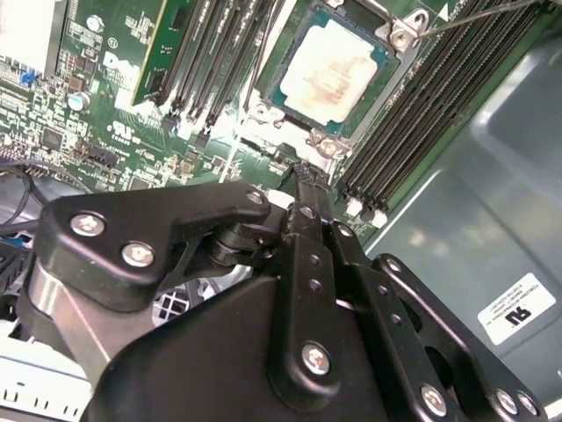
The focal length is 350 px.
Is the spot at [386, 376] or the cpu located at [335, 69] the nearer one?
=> The spot at [386, 376].
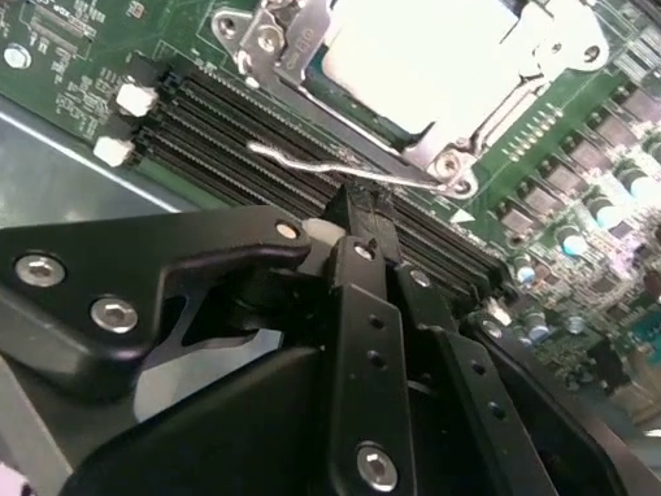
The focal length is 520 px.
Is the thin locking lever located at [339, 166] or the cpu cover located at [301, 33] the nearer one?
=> The cpu cover.
